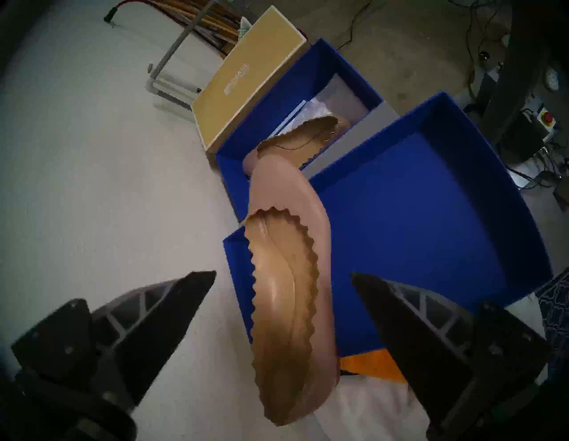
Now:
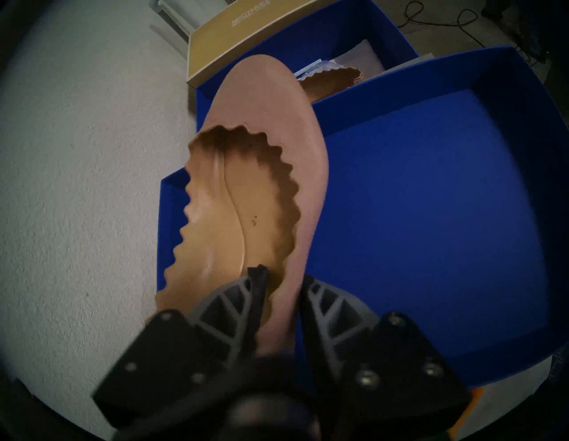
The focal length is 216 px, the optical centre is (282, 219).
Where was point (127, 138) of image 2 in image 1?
[181, 212]
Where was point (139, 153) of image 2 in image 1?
[193, 219]
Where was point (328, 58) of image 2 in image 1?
[310, 96]
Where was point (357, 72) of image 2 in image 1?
[336, 119]
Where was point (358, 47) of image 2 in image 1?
[331, 83]
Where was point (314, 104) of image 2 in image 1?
[311, 180]
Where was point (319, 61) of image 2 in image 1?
[304, 102]
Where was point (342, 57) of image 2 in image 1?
[320, 94]
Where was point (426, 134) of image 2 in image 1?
[388, 175]
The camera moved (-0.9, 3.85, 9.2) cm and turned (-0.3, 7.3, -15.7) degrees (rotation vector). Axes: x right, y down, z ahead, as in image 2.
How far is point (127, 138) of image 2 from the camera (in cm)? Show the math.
Match in image 1: (181, 212)
Lens distortion: too large to triangulate
Depth by eye ≈ 26.3 cm
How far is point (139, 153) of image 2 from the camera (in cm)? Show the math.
Match in image 1: (193, 219)
Lens distortion: too large to triangulate
Depth by eye ≈ 27.6 cm
